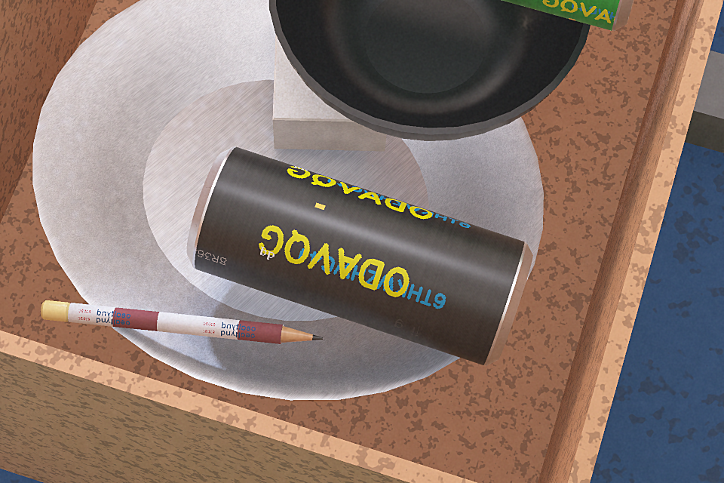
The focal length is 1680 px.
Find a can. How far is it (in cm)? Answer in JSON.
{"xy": [358, 255], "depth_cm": 66.4}
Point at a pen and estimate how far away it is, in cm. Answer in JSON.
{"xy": [172, 323], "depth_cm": 67.3}
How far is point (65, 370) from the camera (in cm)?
57.3
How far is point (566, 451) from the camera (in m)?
0.63
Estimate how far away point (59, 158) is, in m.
0.72
